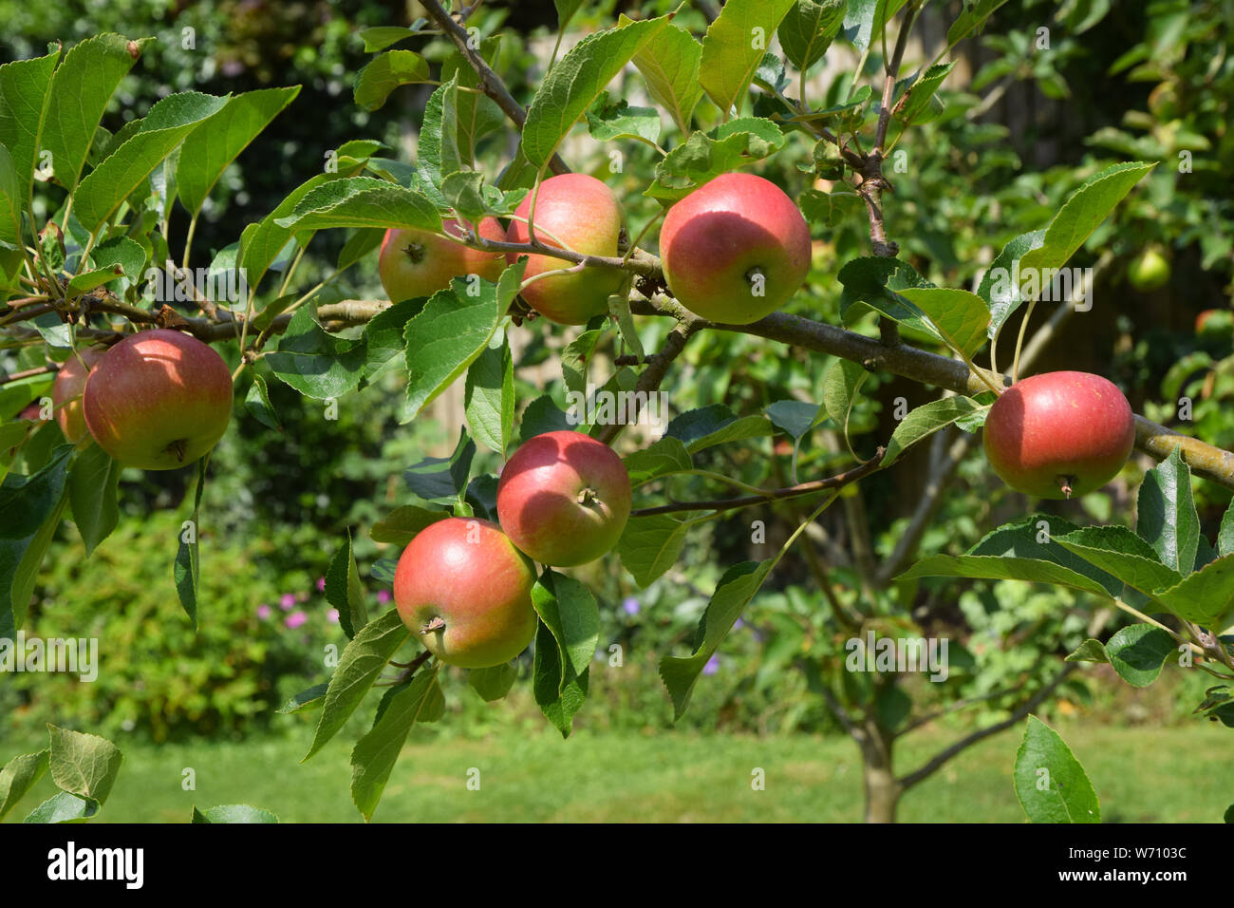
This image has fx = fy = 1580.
the apple located at (735,249) span across: 7 cm
the cluster of apples located at (585,217) longest dimension: 19 cm
range the cluster of apples located at (585,217) to the apple located at (735,249): 8 cm
the green leaf located at (190,554) longest visible dimension: 9 cm
